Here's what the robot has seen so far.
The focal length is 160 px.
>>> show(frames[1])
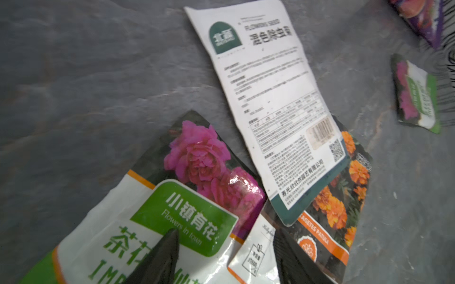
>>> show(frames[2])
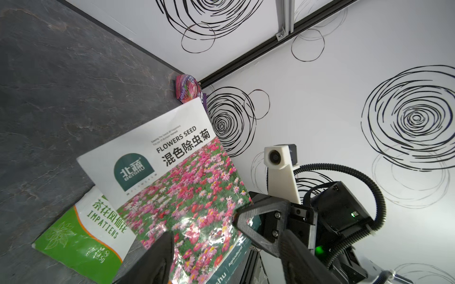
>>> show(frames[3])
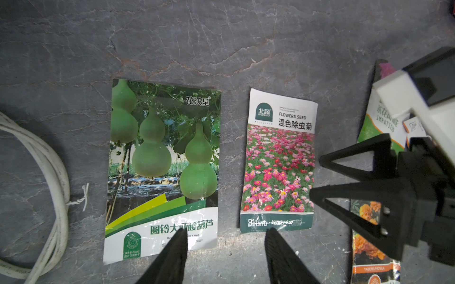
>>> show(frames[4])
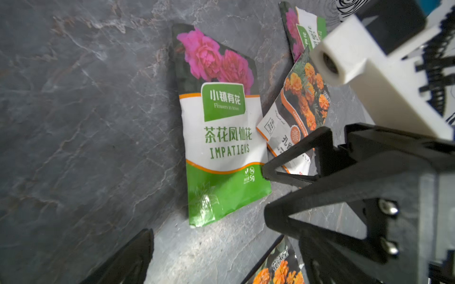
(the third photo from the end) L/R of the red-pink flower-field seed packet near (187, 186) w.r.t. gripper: left
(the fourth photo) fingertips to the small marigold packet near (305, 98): right 4.7 in; up 1.5 in; forward 6.9 in
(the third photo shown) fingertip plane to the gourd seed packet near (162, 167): 3.2 in
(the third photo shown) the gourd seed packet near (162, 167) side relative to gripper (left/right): left
